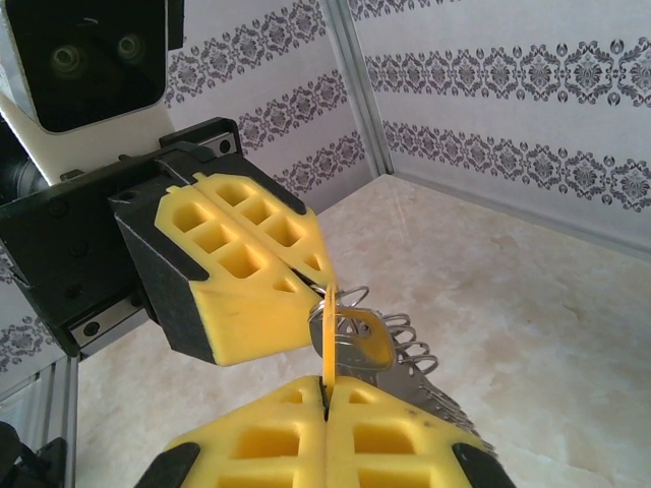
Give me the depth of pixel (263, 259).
The camera is 12.0 centimeters from pixel (263, 259).
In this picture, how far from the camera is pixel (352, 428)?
6.8 centimeters, roughly.
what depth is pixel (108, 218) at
13.5 centimeters or so.
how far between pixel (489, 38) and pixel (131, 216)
Estimated: 56.6 centimeters.
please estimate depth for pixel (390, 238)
The depth is 68.4 centimeters.
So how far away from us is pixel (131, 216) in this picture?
Approximately 11.8 centimeters.
